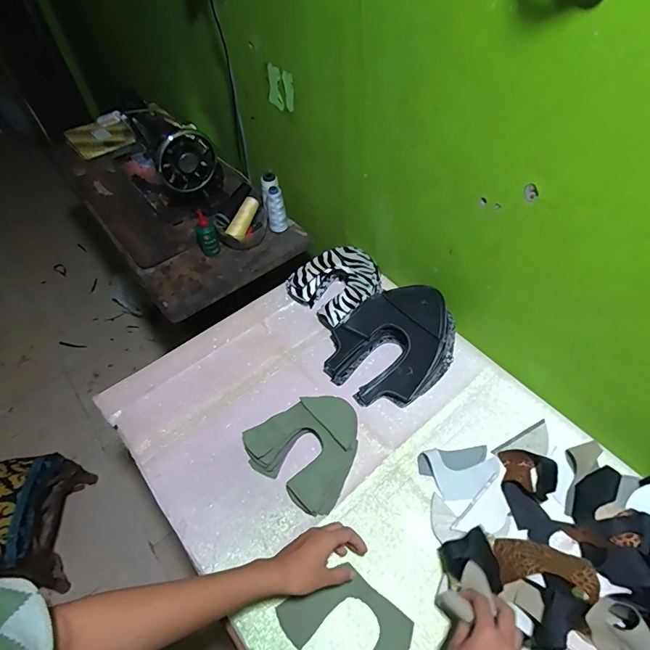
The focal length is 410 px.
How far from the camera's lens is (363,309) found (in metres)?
0.801

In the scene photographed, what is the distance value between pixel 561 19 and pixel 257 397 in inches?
26.56

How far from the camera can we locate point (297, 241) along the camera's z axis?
1.043 m

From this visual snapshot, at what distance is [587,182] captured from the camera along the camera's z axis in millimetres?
485

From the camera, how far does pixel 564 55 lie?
433 mm

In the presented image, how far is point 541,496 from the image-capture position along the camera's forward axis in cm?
62.9

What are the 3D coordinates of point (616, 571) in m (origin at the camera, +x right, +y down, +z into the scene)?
(0.393, 0.331, 0.555)

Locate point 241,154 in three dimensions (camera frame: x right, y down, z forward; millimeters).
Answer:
(-233, -478, 1160)

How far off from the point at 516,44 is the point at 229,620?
79.7cm

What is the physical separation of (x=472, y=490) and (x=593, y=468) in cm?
18.4

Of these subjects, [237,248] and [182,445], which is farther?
[237,248]

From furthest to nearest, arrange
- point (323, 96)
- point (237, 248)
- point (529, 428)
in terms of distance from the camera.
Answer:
point (237, 248)
point (323, 96)
point (529, 428)

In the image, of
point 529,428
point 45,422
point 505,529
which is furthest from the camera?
point 45,422

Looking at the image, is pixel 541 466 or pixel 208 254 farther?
pixel 208 254

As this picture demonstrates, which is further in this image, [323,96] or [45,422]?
[45,422]

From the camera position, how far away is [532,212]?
1.854 ft

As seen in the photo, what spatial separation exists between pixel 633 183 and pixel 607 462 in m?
0.424

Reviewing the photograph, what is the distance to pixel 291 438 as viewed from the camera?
688mm

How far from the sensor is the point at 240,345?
32.72 inches

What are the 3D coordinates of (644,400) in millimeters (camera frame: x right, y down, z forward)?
(442, 105, 571)

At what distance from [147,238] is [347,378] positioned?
65.3 centimetres

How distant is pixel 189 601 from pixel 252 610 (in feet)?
0.638

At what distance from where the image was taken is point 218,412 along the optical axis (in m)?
0.754
